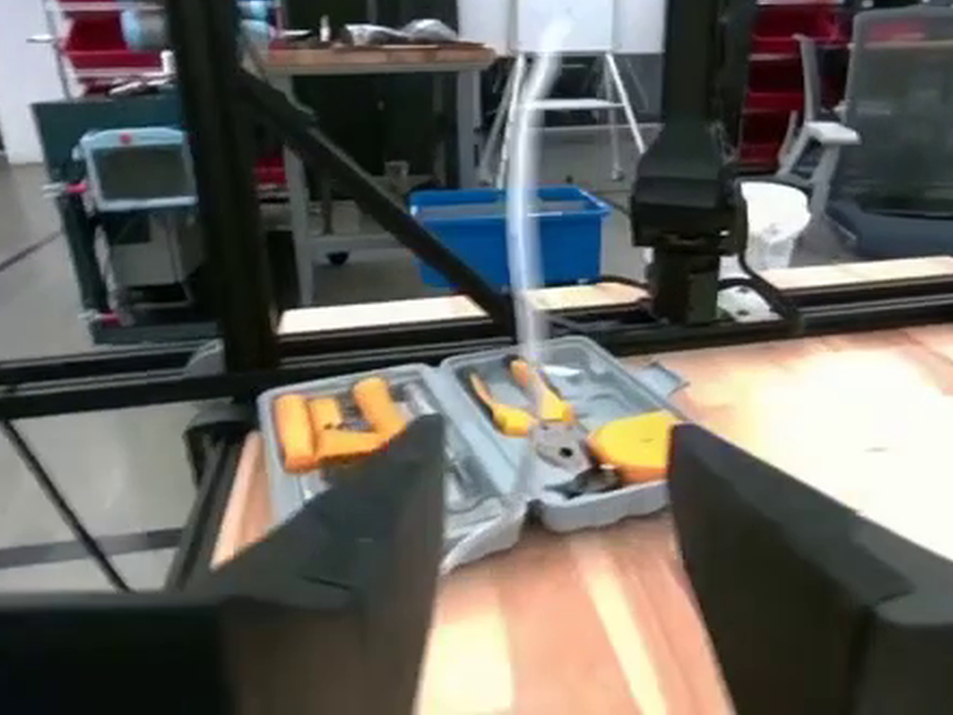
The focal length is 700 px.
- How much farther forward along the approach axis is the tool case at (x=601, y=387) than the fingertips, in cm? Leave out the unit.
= 35.1
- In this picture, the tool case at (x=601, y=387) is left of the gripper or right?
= right
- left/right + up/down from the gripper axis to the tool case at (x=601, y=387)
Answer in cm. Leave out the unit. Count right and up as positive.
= [6.3, -15.6]
